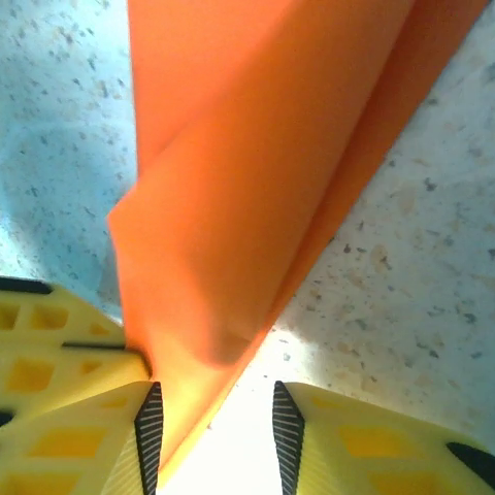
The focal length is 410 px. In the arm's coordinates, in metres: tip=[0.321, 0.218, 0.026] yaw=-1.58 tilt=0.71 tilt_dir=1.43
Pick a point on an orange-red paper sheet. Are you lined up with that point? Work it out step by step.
Orange-red paper sheet: at (273, 103)
Going straight down, the gripper lands at: (265, 361)
Gap right in the picture ~ 0.002 m
Gap up in the picture ~ 0.064 m
Picture right, in the arm's axes = (cos(yaw), sin(yaw)) = (cos(-1.58), sin(-1.58)) = (-0.009, -1.000)
Picture up, in the arm's axes = (-sin(yaw), cos(yaw)) = (1.000, -0.009)
Move = gap right * picture right + gap up * picture up = 0.002 * (-0.009, -1.000) + 0.064 * (1.000, -0.009) = (0.064, -0.003) m
New position = tip + move = (0.321, 0.218) + (0.064, -0.003) = (0.385, 0.215) m
Distance to move = sqrt(0.064**2 + (-0.003)**2) = 0.064 m
Lined up (within 0.02 m)? 0.064 >= 0.02, so no
